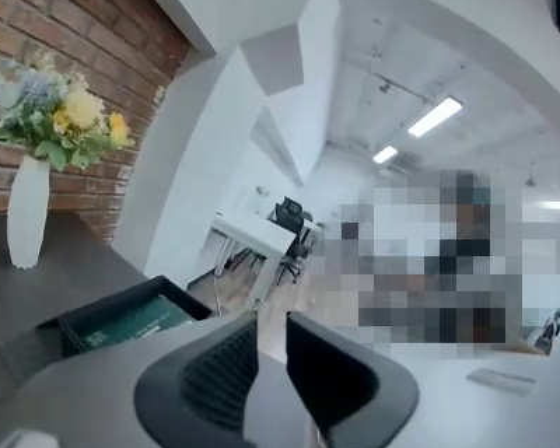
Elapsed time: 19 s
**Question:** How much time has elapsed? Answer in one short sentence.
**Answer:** The elapsed time is 19 s.

**Question:** In this image, which is closer: the container at x=101, y=315 or point x=275, y=45?
**Answer:** The container at x=101, y=315

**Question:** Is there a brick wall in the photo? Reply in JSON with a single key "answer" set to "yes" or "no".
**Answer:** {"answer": "yes"}

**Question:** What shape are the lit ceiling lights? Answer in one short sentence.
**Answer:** The lit ceiling lights are long, narrow rectangles.

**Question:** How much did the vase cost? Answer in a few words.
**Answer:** Can't tell from the photo.

